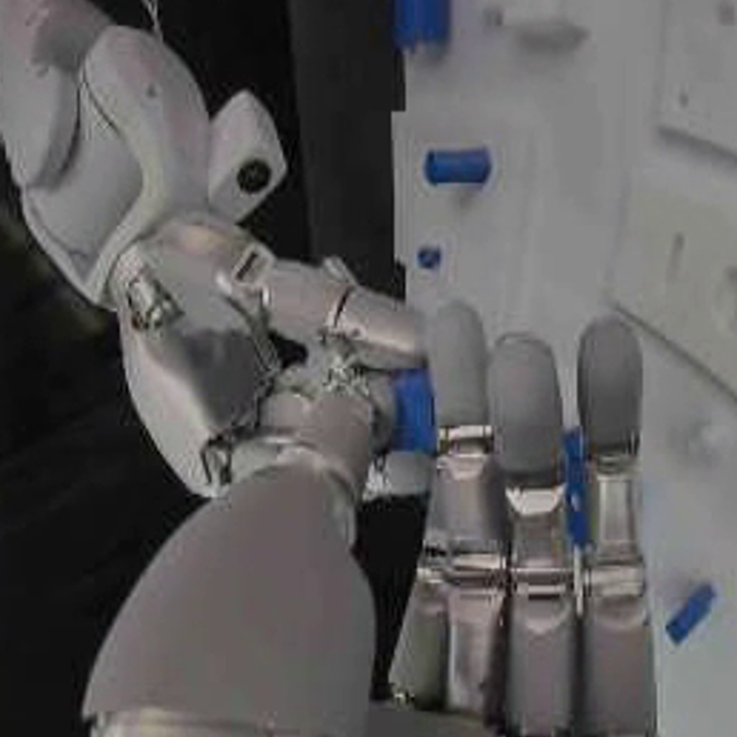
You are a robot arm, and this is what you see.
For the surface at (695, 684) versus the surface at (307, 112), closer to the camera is the surface at (695, 684).
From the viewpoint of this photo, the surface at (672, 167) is 0.118 m away.
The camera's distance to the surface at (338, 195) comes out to 0.504 m.
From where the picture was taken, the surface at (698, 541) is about 0.128 m away.
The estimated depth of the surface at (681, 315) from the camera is 0.123 m.
